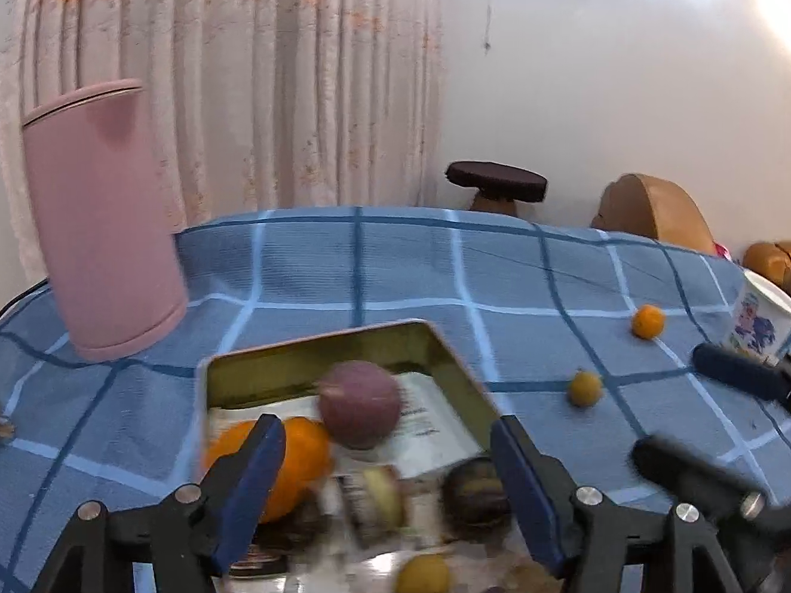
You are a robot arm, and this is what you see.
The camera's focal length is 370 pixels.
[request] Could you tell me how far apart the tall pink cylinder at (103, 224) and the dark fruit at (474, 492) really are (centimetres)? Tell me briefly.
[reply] Roughly 30.8 cm.
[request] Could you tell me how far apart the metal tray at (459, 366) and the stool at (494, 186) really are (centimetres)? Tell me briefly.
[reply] Roughly 194.8 cm.
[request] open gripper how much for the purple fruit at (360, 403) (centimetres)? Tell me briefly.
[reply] That'd be about 4.6 cm.
